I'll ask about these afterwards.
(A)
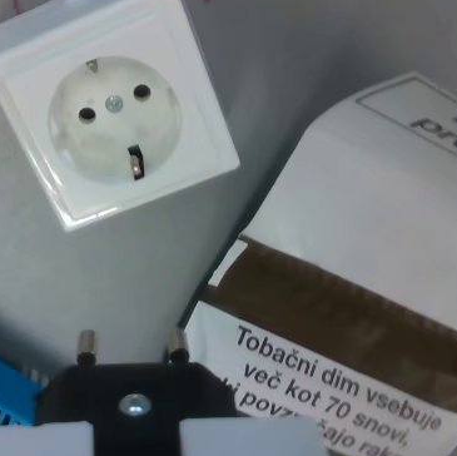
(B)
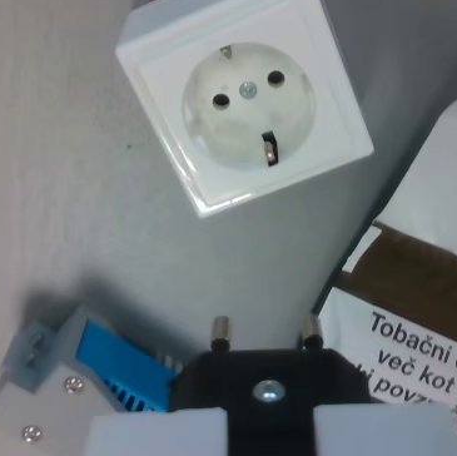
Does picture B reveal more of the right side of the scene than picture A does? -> No
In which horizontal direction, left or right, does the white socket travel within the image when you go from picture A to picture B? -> Right
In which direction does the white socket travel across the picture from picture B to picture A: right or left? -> Left
